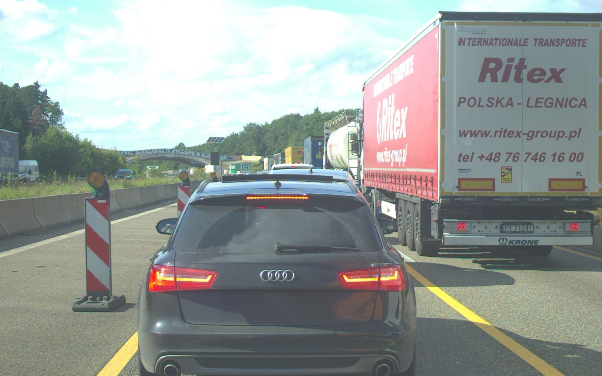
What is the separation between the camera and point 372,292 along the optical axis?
6491 mm

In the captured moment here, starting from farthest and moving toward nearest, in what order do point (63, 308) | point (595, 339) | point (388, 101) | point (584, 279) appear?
point (388, 101), point (584, 279), point (63, 308), point (595, 339)

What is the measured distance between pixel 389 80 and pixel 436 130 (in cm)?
763

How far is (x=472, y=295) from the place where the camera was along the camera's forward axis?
1342cm

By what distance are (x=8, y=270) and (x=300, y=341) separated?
10.7 m

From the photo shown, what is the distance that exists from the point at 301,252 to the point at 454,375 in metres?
1.87

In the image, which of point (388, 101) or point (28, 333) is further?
point (388, 101)

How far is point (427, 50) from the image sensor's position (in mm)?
18813

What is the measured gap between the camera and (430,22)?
16.2m

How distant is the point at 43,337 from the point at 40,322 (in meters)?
0.80

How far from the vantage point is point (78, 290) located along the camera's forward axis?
44.4 feet

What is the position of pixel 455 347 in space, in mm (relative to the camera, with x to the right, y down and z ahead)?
(1370, 1427, 9414)

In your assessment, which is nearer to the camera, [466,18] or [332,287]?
[332,287]

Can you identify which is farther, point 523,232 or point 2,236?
point 2,236

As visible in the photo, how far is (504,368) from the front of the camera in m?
8.50

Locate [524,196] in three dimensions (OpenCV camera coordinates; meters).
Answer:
(3.41, 0.19, 16.25)

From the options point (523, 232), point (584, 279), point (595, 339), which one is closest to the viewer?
point (595, 339)

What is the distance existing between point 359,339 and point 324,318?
256 mm

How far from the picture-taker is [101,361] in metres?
8.65

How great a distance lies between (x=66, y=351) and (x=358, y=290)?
3.61 m

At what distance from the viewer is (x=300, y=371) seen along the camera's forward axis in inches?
249

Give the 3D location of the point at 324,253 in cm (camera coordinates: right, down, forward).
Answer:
(16, 45, 710)

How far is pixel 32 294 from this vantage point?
13100mm
